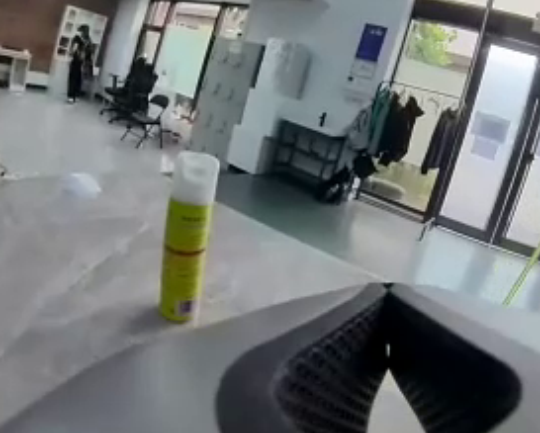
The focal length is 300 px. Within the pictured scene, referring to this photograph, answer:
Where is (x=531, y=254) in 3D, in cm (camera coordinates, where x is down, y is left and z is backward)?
(62.7, -289.7, -264.0)

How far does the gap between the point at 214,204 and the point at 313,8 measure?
363.5 cm

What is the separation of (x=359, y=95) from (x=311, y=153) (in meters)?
0.908

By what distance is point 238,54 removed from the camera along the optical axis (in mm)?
3601

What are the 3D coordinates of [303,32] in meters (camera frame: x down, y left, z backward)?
(-2.379, -0.310, -3.461)

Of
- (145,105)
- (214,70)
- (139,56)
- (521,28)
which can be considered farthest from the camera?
(139,56)

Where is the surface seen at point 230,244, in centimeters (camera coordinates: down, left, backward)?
(6.1, 8.7, -70.6)

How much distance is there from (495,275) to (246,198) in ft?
8.330

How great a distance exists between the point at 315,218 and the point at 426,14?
275.4 centimetres

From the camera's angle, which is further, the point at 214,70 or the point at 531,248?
the point at 214,70

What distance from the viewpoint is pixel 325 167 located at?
3.521 metres

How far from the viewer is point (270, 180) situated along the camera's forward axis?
3738 mm

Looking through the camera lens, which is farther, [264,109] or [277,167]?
[277,167]

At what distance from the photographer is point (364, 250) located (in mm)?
2537

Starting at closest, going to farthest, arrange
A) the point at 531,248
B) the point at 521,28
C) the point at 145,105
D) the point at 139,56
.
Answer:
the point at 521,28
the point at 531,248
the point at 145,105
the point at 139,56

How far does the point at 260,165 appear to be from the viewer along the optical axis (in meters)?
3.694

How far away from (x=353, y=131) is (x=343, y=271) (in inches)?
114.88

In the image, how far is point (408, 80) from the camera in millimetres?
3020

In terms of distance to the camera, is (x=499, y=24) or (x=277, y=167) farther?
(x=277, y=167)

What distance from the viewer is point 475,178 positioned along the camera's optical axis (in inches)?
112.16

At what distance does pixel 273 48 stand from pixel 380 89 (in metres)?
1.406

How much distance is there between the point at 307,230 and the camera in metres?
2.716

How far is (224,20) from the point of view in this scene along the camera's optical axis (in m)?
4.503
